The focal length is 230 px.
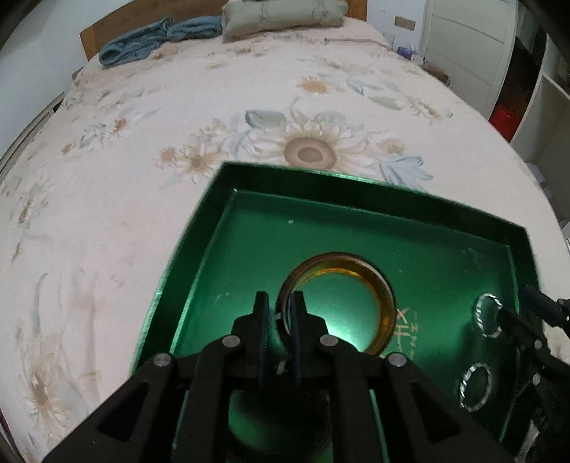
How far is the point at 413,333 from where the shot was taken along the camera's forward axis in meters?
0.123

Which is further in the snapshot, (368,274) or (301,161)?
(301,161)

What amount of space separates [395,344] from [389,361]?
7.8 cm

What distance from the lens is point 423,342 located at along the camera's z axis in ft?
0.389

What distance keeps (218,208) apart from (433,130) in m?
0.319

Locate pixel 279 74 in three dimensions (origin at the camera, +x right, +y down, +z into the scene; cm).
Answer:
(-0.9, -30.6, 36.2)

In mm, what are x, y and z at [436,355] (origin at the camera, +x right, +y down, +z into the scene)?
(106, 84, 112)

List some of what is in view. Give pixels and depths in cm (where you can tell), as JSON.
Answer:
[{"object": "amber bangle", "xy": [377, 288]}, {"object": "green tray", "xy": [356, 211], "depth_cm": 17.5}]

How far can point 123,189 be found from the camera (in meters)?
0.202

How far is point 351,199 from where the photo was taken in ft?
0.556

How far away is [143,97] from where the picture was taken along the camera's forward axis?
0.372 m

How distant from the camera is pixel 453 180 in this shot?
19.9cm

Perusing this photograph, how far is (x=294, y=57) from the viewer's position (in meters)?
0.450

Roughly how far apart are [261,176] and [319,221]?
5.7cm

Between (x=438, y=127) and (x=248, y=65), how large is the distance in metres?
0.422

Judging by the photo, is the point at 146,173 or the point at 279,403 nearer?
the point at 279,403

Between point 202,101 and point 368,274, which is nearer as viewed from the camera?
point 368,274

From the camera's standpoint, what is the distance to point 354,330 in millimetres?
127
